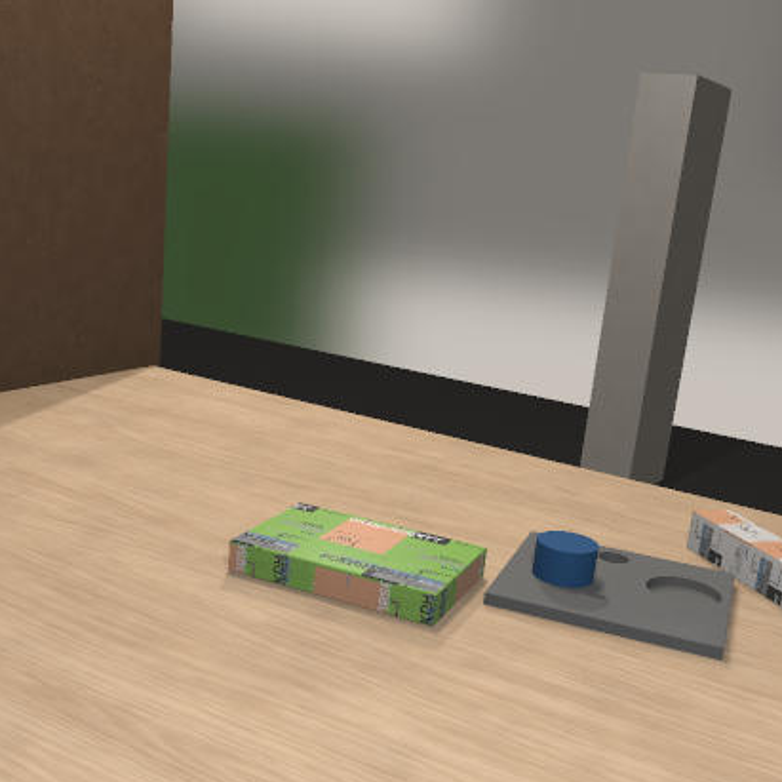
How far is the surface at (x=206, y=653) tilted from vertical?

90 degrees.

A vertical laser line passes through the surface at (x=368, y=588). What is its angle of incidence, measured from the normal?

89 degrees.

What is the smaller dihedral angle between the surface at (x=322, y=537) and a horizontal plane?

0 degrees.

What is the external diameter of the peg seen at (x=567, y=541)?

4 cm.

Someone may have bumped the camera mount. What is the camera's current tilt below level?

12 degrees.

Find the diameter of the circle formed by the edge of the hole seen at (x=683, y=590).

5 cm.

